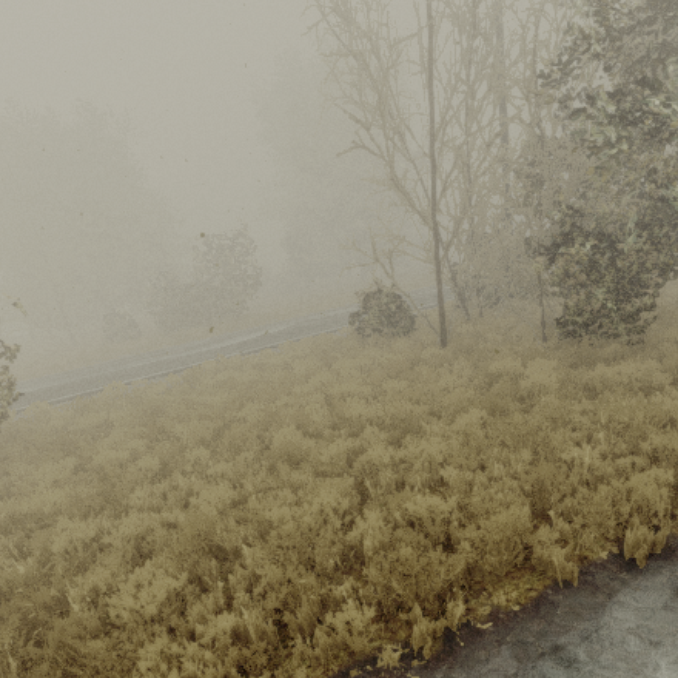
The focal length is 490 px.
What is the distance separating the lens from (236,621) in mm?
4426

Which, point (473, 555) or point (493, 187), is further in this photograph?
point (493, 187)

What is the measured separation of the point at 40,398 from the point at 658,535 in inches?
730

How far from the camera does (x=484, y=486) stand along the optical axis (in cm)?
604

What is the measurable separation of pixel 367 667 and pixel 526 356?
8042 mm

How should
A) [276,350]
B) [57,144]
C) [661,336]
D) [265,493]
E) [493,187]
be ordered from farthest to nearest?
[57,144], [276,350], [493,187], [661,336], [265,493]

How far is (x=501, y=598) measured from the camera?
4.30 m

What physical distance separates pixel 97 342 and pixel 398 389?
29773mm

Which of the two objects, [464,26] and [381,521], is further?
[464,26]

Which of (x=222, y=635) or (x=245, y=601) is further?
(x=245, y=601)

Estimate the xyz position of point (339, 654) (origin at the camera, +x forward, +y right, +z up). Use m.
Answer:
(4.11, 0.01, -2.83)

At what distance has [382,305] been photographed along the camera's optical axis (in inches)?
625

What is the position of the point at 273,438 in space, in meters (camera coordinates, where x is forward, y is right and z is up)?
(8.72, -1.15, -1.81)

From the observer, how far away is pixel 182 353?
69.6 ft

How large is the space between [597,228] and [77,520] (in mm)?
12052

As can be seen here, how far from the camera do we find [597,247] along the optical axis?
9.84m

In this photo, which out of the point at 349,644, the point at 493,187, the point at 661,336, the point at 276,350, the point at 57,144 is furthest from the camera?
the point at 57,144

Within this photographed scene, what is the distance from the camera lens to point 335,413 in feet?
31.0

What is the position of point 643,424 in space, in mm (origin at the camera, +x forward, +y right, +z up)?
(6335, 4110, -1163)
